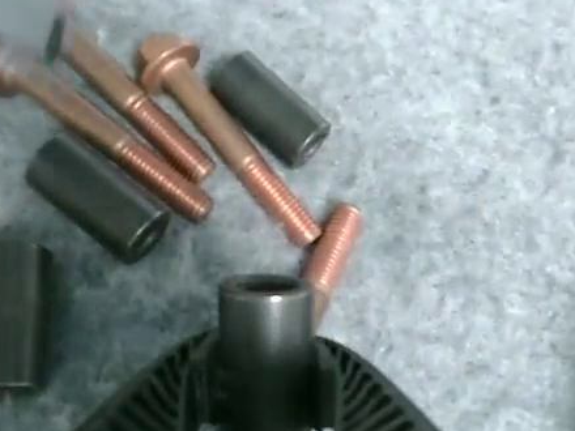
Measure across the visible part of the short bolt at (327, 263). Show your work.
Real span ≈ 1.0 cm
Edge pixels: (307, 255), (342, 270)
Span in pixels = sqrt((342 - 307)^2 + (270 - 255)^2) = 38 px
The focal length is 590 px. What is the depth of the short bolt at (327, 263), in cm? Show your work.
Depth = focal length * real span / span in pixels = 590 * 1.0 / 38 = 15.5 cm
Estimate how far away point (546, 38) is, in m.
0.22
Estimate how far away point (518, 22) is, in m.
0.22
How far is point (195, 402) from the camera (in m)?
0.11
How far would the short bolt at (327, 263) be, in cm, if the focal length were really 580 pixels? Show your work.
Depth = focal length * real span / span in pixels = 580 * 1.0 / 38 = 15.3 cm
